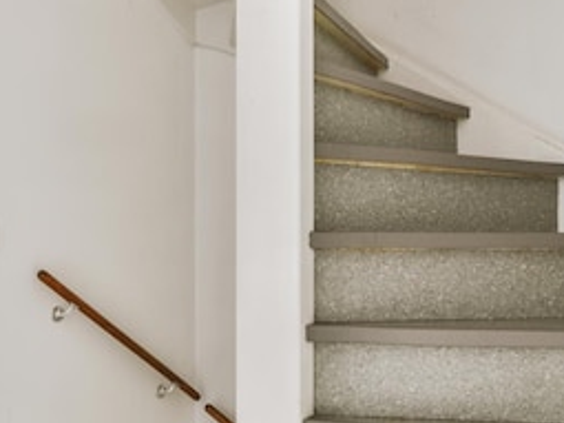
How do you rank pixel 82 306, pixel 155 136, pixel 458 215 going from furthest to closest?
pixel 155 136 > pixel 82 306 > pixel 458 215

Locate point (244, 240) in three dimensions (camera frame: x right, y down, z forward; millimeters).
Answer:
(-99, 73, 1537)

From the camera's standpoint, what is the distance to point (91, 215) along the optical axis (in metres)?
2.41

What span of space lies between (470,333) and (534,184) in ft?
2.89

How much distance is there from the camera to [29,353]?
2.12 meters

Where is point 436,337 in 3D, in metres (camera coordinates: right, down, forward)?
(0.32, 0.27, 1.40)

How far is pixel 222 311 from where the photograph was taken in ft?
9.67

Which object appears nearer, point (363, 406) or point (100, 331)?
point (363, 406)

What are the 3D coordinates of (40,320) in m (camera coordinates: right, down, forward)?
(-0.88, 0.39, 2.17)

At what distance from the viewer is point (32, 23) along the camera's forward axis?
2185 millimetres

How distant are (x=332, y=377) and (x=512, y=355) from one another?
0.38 metres

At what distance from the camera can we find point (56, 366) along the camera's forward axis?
2.23 metres

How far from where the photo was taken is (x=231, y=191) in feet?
9.68

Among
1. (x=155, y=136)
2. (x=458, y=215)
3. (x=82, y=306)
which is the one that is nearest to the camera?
(x=458, y=215)

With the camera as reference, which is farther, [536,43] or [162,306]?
[162,306]

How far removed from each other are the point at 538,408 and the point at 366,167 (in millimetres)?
690

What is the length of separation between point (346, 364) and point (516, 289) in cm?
47

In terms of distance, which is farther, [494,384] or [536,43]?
[536,43]

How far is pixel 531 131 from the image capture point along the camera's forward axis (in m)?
2.26

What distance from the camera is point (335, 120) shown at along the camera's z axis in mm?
1818

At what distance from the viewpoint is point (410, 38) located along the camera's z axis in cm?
254

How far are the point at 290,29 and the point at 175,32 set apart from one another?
5.10 ft

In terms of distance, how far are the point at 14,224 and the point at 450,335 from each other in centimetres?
148
